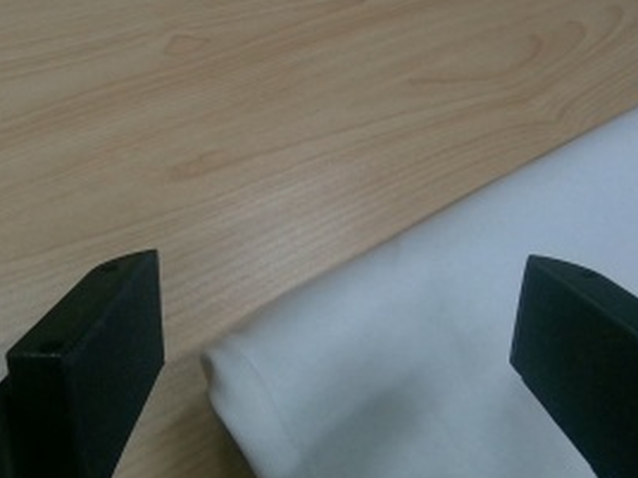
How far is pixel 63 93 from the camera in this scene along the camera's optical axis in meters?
0.172

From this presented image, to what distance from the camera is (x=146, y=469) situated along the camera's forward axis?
0.377 ft

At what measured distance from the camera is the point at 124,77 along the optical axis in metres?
0.184

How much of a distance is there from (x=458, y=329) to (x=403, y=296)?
0.015 metres

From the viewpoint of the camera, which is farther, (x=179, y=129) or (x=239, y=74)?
(x=239, y=74)

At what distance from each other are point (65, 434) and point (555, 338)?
0.253ft

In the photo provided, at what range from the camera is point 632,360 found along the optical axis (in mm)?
74

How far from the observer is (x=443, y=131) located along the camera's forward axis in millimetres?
213

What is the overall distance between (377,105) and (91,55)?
0.365 feet

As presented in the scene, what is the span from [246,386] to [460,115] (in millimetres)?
168

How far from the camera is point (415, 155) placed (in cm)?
20.0

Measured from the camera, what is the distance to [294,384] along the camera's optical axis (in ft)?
0.312

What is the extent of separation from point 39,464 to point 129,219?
0.315 ft

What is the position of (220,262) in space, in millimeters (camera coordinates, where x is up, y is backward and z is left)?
(-7, -151, 29)

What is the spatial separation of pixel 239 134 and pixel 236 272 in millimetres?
57

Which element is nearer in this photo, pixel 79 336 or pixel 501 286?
pixel 79 336

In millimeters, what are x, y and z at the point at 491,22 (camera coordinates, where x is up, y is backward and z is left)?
(113, -275, -89)

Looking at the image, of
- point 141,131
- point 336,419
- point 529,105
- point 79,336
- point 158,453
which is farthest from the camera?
point 529,105

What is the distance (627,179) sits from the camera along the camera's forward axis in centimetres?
19.4

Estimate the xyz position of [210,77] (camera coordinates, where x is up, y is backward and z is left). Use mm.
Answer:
(62, -196, 42)

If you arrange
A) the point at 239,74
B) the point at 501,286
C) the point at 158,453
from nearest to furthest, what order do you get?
the point at 158,453
the point at 501,286
the point at 239,74

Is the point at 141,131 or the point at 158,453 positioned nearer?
the point at 158,453

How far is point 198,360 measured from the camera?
133 millimetres
